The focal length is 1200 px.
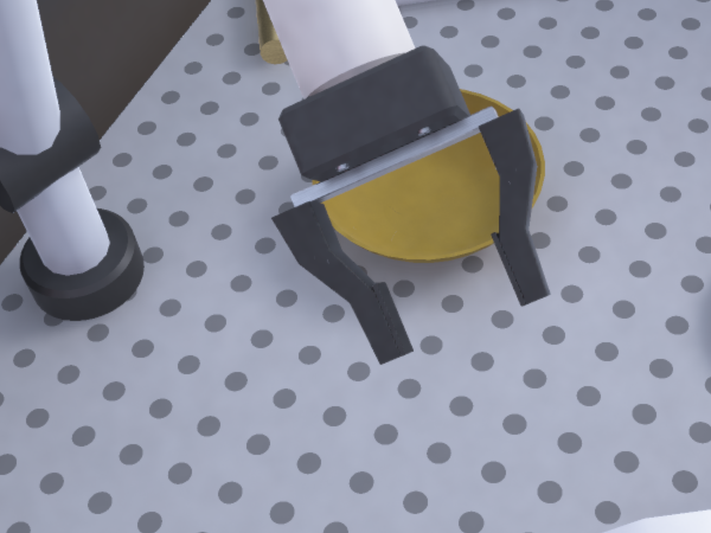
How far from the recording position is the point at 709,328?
807mm

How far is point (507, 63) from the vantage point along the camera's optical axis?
3.241ft

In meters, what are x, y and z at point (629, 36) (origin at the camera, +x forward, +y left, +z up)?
(0.992, -0.228, 0.192)

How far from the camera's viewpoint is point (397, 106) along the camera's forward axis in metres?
0.446

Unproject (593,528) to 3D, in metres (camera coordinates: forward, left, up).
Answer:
(0.728, -0.145, -0.160)

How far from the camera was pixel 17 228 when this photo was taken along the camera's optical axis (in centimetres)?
107.4

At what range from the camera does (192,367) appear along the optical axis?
2.738 feet

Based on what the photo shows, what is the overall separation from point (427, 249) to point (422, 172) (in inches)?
3.01

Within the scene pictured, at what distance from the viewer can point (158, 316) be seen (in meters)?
0.865

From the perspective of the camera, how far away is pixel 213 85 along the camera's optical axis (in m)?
1.009

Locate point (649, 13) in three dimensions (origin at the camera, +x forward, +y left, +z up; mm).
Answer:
(1007, -249, 214)

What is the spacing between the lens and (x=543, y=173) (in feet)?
2.800

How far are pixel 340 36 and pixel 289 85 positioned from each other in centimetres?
55.1

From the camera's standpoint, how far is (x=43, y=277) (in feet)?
2.800
